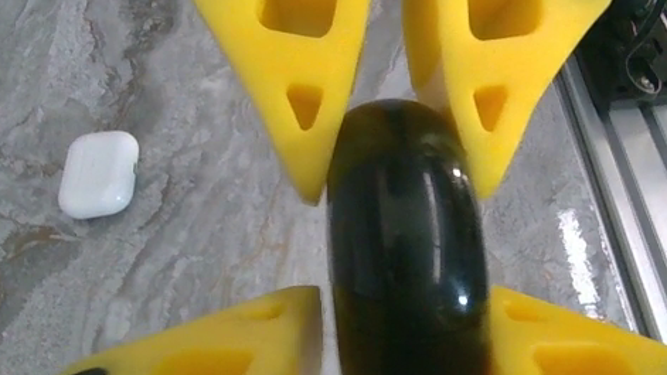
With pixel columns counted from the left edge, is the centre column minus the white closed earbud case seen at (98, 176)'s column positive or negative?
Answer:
Positive.
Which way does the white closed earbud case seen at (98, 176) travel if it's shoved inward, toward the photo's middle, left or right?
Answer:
Right.
